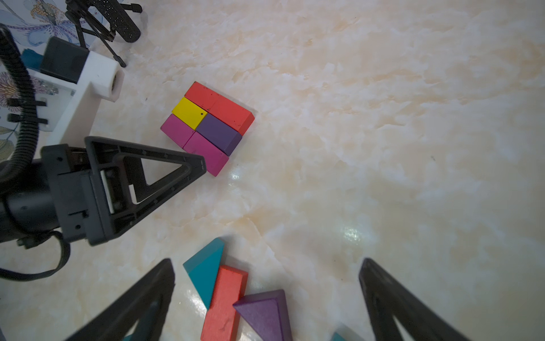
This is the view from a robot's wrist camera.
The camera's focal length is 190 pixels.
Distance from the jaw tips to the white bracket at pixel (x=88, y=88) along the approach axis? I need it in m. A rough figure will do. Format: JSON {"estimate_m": 0.10}
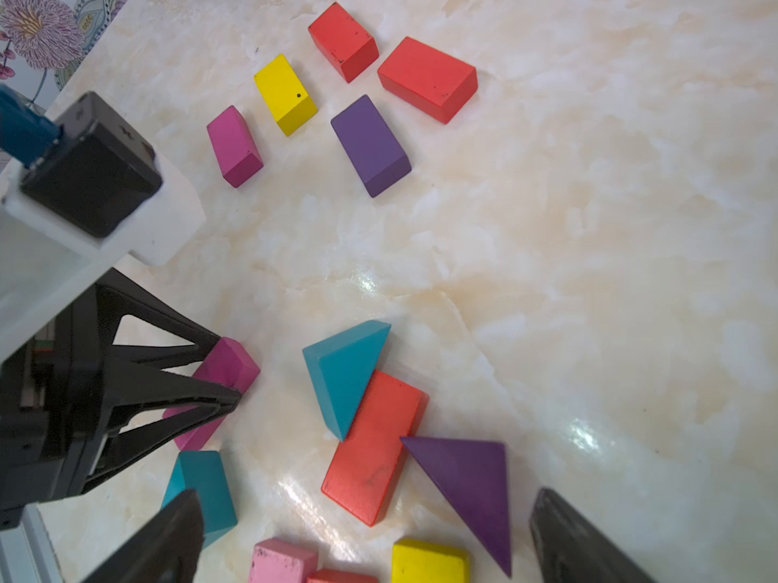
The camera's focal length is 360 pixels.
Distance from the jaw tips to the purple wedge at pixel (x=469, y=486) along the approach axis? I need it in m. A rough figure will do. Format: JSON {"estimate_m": 0.03}
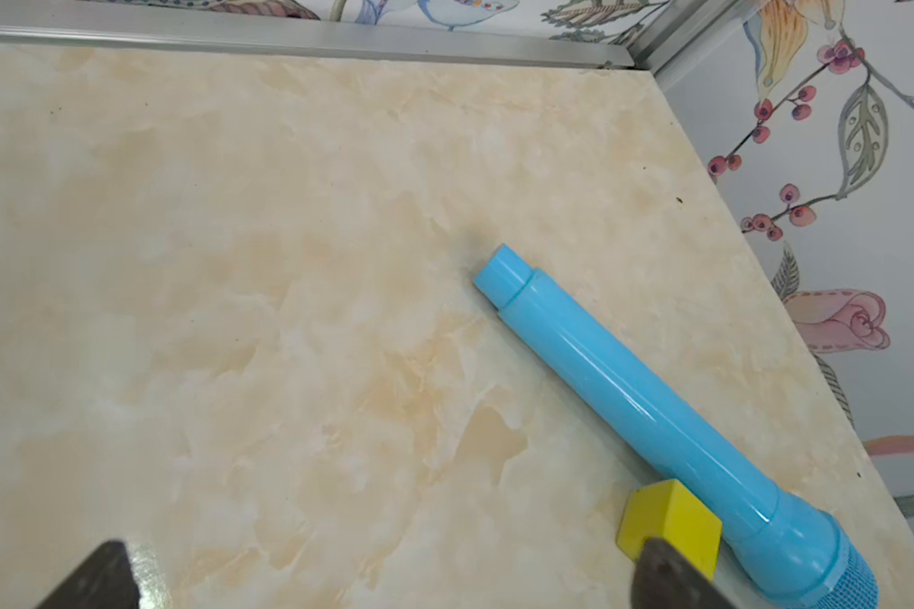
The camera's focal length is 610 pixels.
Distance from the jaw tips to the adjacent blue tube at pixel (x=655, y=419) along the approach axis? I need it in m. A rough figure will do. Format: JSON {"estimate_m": 0.16}
